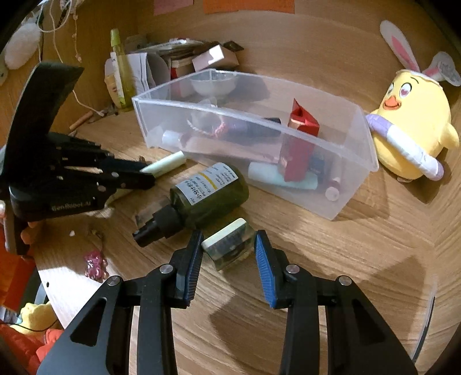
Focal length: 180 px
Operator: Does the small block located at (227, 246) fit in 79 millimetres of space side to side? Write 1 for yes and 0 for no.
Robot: 1
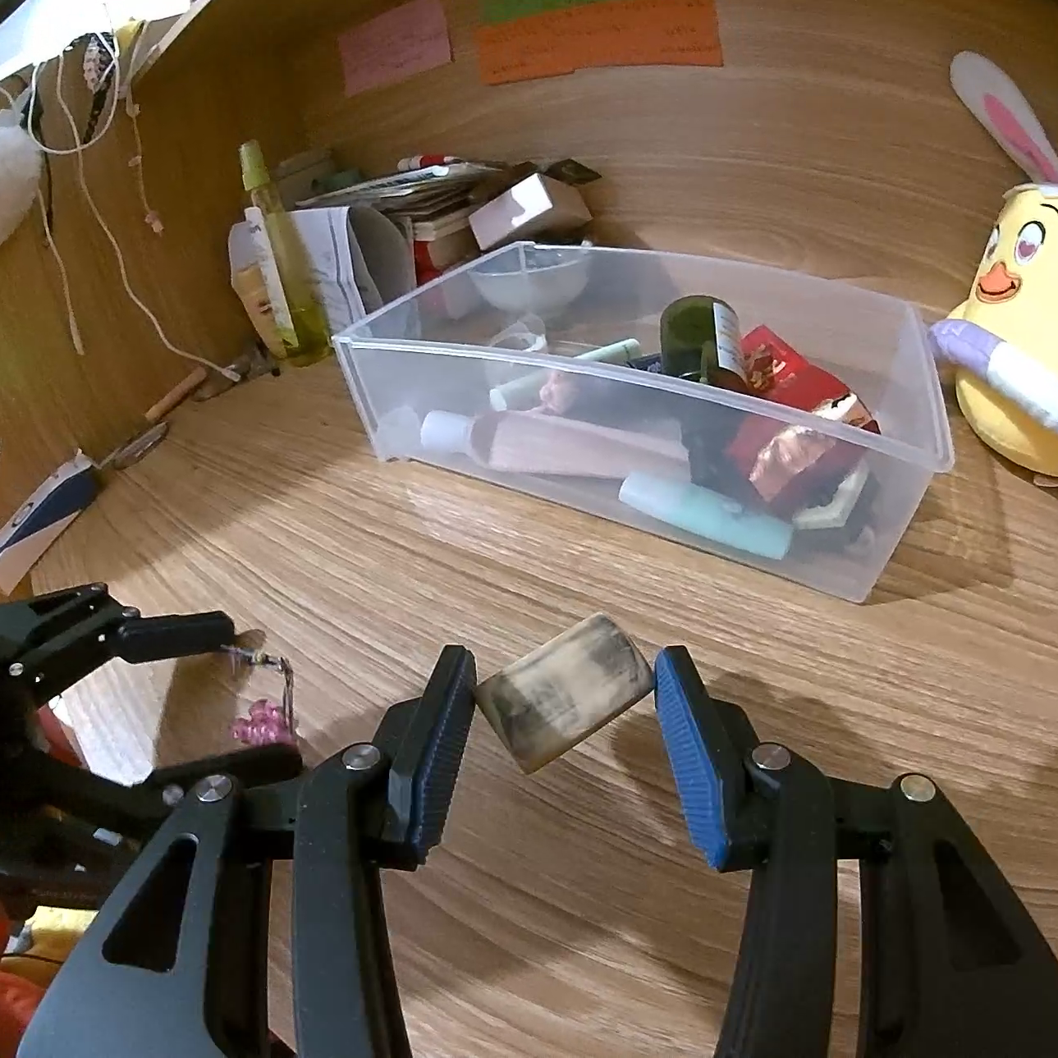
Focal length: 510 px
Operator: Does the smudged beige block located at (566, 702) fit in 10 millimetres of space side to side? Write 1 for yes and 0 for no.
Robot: 0
